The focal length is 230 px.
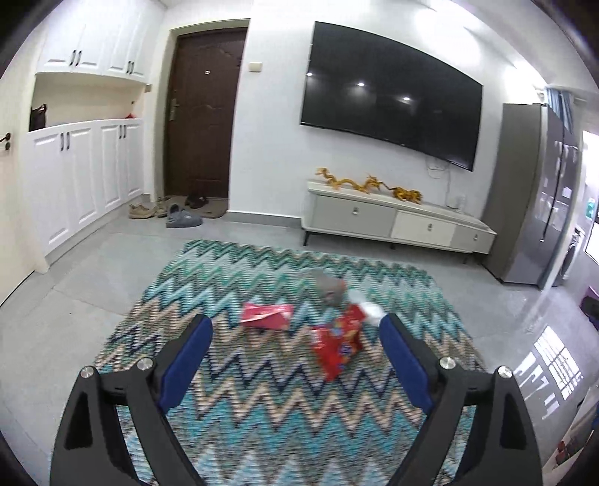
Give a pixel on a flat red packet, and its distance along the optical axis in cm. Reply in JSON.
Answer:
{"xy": [267, 316], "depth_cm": 30.2}

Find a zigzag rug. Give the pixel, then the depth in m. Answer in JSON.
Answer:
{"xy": [232, 374], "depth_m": 0.242}

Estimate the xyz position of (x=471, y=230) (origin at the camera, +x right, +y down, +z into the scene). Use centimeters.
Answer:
(151.5, -18.3, 156.7)

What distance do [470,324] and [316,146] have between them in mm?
1590

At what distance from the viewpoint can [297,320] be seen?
34.0 centimetres

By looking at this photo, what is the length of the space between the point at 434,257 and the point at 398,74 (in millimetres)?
1541

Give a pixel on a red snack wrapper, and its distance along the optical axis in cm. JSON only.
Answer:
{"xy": [339, 342], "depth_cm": 25.3}

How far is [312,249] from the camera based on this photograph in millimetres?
1590

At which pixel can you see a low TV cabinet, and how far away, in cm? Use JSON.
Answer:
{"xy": [397, 221], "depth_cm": 154.6}

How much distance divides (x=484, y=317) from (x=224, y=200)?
247.0 centimetres

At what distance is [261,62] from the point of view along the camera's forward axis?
49.32 inches

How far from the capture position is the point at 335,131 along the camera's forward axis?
4.955 feet

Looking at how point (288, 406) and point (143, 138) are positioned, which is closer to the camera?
point (288, 406)

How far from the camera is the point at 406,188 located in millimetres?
1708

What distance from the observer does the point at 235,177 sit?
66.80 inches

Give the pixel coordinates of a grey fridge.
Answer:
[532, 194]

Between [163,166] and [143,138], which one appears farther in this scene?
[163,166]

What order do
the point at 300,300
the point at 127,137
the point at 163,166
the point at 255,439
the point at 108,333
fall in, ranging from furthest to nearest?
the point at 163,166 → the point at 127,137 → the point at 108,333 → the point at 300,300 → the point at 255,439

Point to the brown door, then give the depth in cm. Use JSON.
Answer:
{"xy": [204, 108], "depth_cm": 189.7}

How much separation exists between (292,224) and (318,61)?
130.8cm

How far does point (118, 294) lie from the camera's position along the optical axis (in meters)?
0.922

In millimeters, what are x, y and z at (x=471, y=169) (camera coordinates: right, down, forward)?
(1577, -738, 1523)

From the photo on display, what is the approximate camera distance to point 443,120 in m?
1.351
